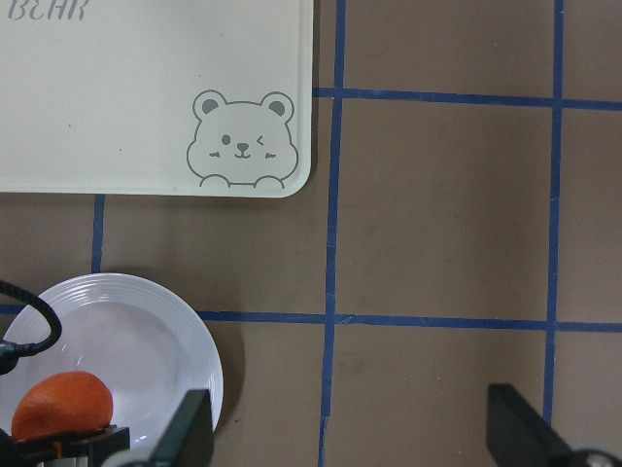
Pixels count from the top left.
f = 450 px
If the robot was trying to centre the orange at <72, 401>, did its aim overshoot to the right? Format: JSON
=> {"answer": "yes"}
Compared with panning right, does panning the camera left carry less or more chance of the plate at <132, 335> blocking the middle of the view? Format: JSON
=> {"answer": "more"}
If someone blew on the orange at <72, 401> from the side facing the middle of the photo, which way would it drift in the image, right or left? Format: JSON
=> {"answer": "left"}
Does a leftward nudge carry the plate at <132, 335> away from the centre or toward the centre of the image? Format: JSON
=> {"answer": "away from the centre"}
